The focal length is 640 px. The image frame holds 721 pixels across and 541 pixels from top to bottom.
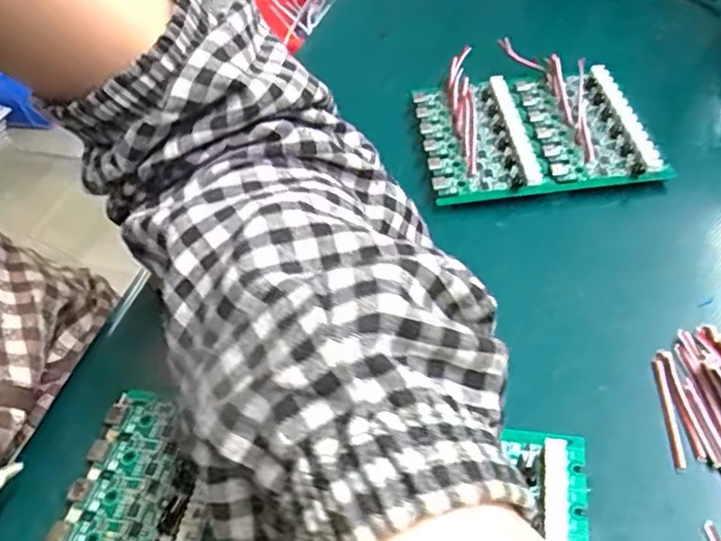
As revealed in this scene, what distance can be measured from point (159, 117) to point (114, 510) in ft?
0.48

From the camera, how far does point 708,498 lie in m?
0.22

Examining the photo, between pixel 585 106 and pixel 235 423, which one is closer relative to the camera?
pixel 235 423

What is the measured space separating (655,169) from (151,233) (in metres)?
0.24

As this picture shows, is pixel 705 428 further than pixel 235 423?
Yes

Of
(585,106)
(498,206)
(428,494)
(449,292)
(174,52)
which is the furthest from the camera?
(585,106)

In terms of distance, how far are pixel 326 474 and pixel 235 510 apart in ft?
0.16

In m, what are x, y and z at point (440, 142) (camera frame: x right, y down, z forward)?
(0.045, -0.072, 0.357)

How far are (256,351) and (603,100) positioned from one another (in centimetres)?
27.7

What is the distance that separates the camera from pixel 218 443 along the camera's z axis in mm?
168

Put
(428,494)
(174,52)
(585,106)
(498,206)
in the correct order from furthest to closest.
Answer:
(585,106) → (498,206) → (174,52) → (428,494)

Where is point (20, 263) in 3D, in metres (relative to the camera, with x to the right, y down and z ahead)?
(-0.157, -0.003, 0.304)

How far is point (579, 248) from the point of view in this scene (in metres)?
0.30

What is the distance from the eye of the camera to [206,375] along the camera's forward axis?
181mm

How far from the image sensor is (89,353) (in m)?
0.33

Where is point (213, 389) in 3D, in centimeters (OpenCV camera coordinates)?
(-4.0, 3.3, 17.8)

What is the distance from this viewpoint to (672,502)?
220 mm

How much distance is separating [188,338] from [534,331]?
0.484 ft

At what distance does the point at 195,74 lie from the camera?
224 millimetres

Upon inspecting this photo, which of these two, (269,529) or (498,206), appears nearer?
(269,529)

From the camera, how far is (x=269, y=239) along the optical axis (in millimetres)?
199

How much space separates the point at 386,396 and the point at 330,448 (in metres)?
0.02

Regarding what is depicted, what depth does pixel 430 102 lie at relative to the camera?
1.243 ft
